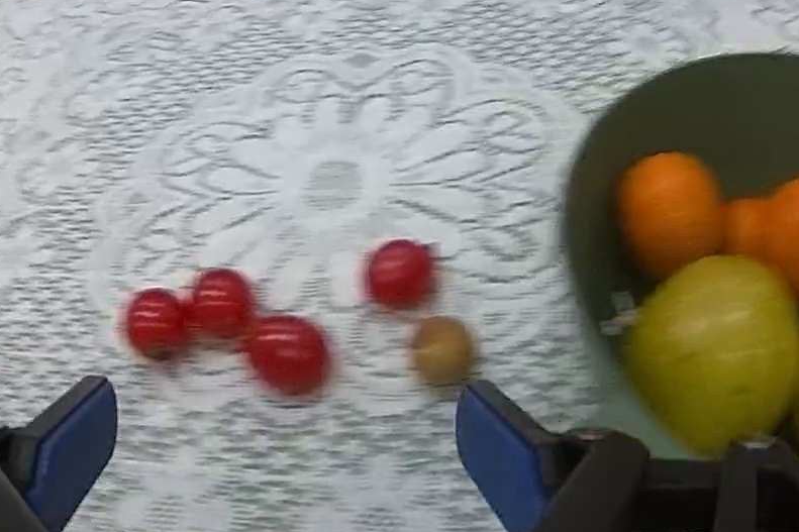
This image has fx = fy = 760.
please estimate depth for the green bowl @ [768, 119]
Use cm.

roughly 26.0 centimetres

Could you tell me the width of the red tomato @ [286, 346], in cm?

roughly 3.2 centimetres

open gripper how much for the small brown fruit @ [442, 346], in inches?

roughly 1.0 inches

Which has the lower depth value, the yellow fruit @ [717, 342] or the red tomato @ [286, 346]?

the yellow fruit

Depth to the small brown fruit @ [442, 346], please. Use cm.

roughly 27.2 centimetres

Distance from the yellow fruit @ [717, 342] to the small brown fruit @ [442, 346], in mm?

roughly 103 millimetres

